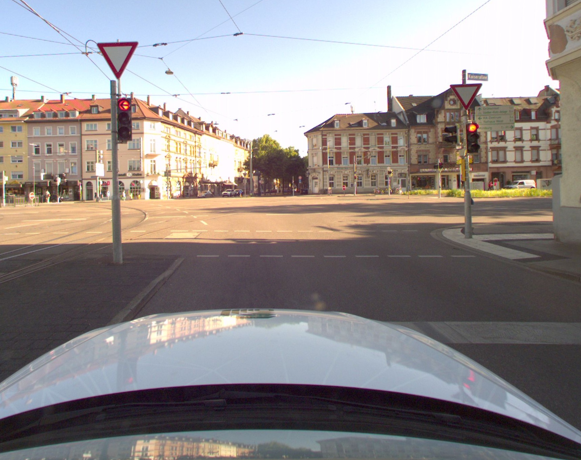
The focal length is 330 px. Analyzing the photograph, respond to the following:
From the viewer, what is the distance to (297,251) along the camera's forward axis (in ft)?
25.1

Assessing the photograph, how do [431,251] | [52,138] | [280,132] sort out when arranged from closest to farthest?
1. [431,251]
2. [280,132]
3. [52,138]

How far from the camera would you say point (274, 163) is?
67.8 m

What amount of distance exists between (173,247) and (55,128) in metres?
60.8

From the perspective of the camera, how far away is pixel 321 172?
58090mm

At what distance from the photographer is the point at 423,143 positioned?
59799mm

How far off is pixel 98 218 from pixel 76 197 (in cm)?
4825

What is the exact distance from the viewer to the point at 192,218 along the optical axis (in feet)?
47.7

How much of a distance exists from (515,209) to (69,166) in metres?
61.5

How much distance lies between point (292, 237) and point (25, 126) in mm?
64730

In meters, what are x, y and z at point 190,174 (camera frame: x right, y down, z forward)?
(-21.68, -11.50, 66.42)

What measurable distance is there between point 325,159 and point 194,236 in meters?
51.0

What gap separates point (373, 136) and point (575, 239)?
5362 centimetres

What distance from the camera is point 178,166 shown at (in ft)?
205

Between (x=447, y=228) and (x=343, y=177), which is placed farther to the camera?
(x=343, y=177)

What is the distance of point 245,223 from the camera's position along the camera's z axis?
12.7 meters

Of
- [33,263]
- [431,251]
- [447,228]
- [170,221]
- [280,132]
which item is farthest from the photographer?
[280,132]

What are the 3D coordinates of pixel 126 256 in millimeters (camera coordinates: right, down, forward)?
(-3492, 581, 6620)

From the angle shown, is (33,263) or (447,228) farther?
(447,228)

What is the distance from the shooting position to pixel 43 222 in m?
13.2

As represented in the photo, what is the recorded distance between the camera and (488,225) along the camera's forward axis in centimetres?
1215

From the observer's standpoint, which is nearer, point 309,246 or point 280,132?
point 309,246

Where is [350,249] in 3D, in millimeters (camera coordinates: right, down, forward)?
(1331, 407, 8093)
